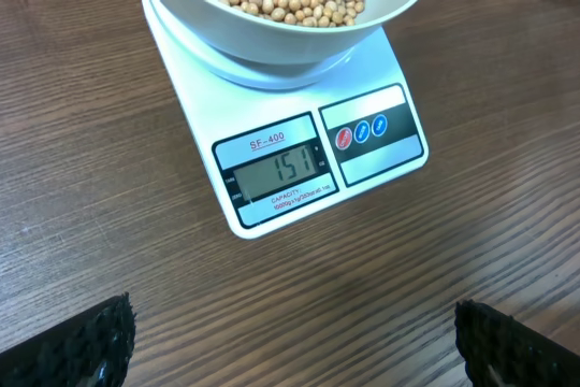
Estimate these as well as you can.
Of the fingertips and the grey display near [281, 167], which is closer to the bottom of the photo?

The fingertips are nearer the bottom of the photo than the grey display near [281, 167].

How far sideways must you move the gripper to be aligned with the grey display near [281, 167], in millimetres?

Roughly 13mm to the left.

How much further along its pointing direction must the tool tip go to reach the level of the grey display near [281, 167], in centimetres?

Close to 13.2cm.

